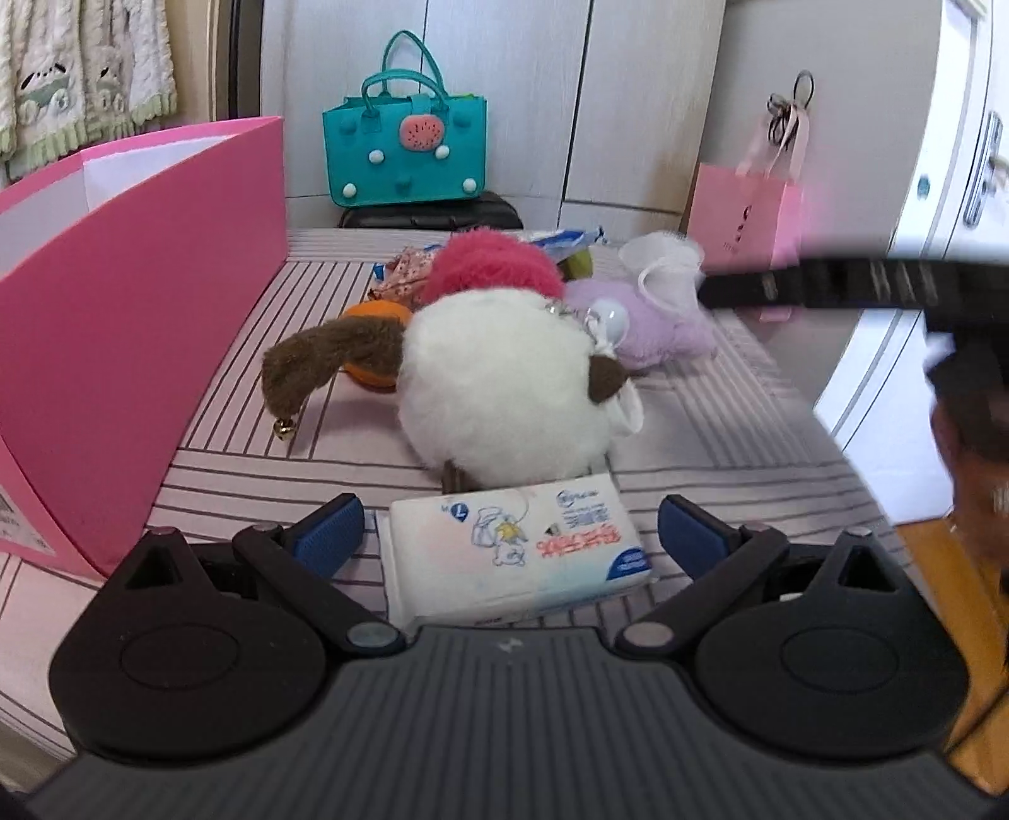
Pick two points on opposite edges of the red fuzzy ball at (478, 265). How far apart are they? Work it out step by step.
Actual size ≈ 5.4 cm
Edges: (430, 267), (552, 262)
Apparent size = √((552 - 430)² + (267 - 262)²) = 122 px
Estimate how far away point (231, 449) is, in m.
0.17
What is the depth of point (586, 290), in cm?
24.5
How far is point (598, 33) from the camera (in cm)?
80.6
